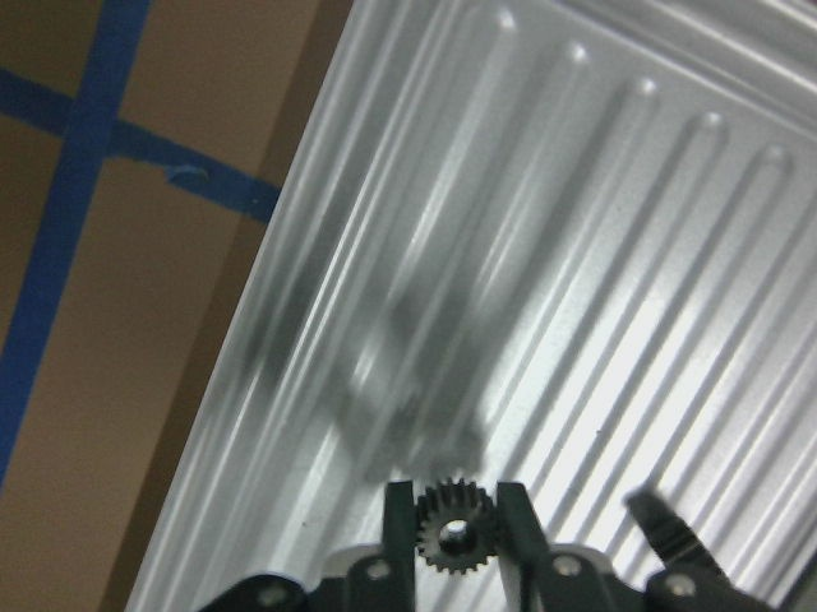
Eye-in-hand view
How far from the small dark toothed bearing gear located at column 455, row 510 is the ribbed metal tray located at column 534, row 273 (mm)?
Estimated: 62 millimeters.
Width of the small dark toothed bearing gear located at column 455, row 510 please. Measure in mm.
Around 17 millimeters across.
